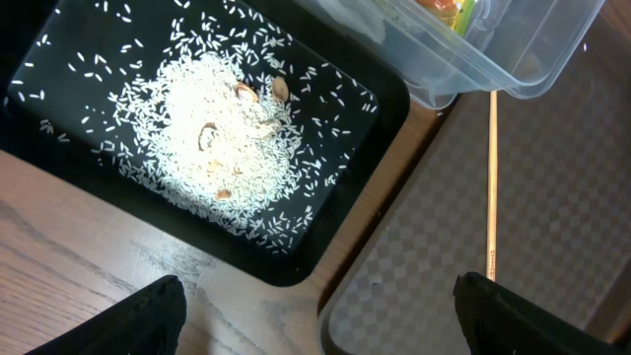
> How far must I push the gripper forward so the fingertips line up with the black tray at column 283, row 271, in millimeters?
Roughly 134 millimeters.
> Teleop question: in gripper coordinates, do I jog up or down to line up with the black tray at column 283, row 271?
Move down.
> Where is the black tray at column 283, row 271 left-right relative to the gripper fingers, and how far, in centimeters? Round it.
Just about 3 centimeters left.
